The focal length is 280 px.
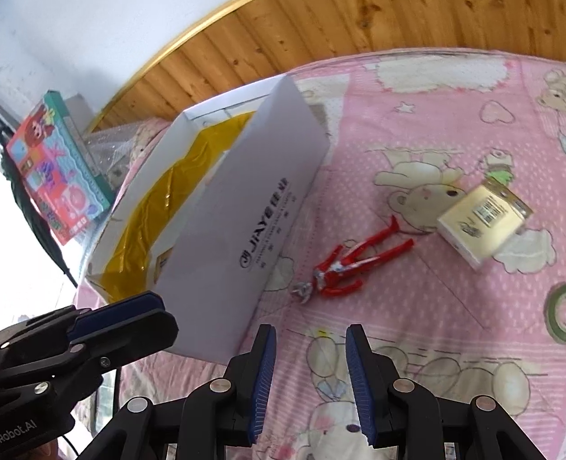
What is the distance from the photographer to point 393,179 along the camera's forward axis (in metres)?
0.28

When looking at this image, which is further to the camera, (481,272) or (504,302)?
(481,272)

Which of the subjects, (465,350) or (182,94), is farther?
(182,94)

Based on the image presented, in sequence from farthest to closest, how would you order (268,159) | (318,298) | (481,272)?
(268,159) > (318,298) > (481,272)

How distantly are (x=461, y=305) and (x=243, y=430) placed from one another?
0.20 meters

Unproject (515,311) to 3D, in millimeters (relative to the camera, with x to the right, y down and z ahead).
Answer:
(180, 59, 154)

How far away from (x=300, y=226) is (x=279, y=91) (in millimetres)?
155

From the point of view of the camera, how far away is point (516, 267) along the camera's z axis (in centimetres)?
17.0

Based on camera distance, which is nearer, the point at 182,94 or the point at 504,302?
the point at 504,302

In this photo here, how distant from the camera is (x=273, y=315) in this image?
27.2 cm

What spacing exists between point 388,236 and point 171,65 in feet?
2.18

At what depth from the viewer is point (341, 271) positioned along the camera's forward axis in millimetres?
246

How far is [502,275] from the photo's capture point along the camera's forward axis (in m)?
0.17

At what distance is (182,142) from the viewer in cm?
43.1

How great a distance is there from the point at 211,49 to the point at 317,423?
2.229 ft

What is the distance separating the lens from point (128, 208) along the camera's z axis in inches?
14.73

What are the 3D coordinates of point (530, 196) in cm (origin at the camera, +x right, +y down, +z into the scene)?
(23.5, -4.1, 18.8)

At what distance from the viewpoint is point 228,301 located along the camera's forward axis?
0.844 feet

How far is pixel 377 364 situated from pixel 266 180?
0.736 feet

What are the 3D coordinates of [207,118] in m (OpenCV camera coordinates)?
(-0.123, -0.181, 0.415)

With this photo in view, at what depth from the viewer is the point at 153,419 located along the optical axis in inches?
2.49

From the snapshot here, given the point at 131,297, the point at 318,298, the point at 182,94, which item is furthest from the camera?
the point at 182,94

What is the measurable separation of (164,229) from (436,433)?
0.45 m
